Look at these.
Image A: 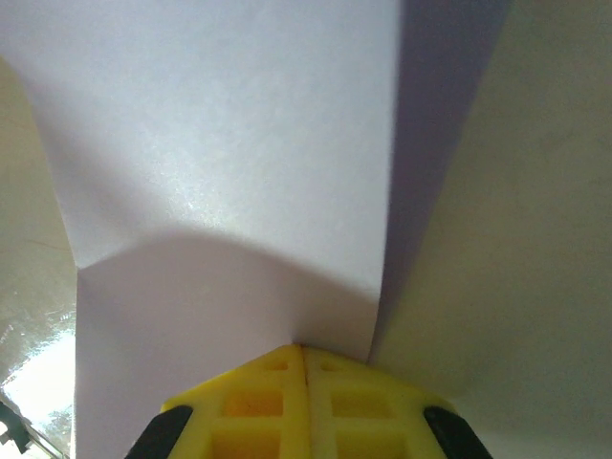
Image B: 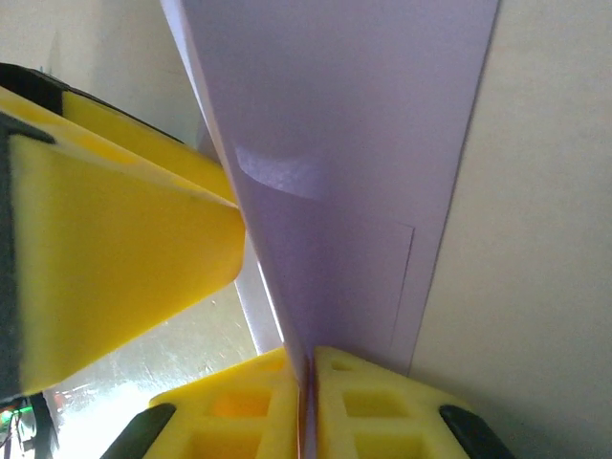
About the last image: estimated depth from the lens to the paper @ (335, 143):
94 millimeters.
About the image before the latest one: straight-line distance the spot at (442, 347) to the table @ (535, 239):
27 millimeters.
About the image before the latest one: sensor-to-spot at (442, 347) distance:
67 millimeters.
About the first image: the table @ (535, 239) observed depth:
50 millimeters.
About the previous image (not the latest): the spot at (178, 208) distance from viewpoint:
82 millimeters.
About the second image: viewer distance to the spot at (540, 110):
63 millimeters.
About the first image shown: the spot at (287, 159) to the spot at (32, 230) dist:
103 millimeters.
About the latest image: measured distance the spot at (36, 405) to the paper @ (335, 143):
380 millimeters.
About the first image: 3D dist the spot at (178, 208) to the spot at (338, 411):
53 millimeters.
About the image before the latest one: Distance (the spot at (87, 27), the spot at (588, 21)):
77 millimeters.
